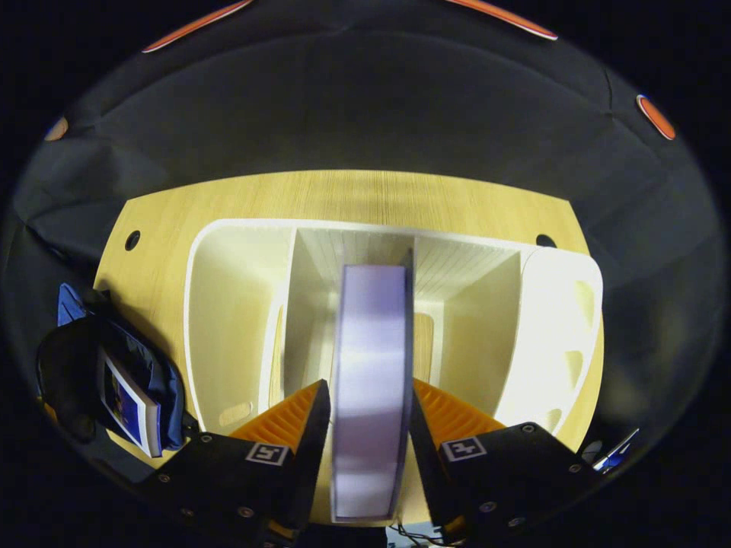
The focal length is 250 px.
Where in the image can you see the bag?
(75, 365)

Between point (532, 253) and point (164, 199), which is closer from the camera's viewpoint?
point (532, 253)

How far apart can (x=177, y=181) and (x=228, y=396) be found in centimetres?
47.0

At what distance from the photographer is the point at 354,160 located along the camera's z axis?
358 millimetres

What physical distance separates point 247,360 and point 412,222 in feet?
1.06

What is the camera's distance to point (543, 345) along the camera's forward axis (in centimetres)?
14.3

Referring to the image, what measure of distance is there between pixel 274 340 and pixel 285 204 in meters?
0.24

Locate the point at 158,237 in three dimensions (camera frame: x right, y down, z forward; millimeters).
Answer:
(-406, -85, 352)

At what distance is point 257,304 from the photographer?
11.45 inches

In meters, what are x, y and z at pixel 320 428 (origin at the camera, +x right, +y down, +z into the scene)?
(-0.021, 0.085, 0.095)

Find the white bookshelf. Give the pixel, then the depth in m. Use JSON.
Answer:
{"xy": [234, 304], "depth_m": 0.240}

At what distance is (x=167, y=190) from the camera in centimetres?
38.6

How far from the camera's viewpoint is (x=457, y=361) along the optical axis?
0.776 ft

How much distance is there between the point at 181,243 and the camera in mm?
348

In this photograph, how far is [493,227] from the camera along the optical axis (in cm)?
37.1

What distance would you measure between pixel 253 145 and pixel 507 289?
0.38 meters

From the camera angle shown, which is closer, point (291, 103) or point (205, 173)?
point (291, 103)

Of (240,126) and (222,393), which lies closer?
(222,393)

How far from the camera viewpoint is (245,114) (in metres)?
0.22
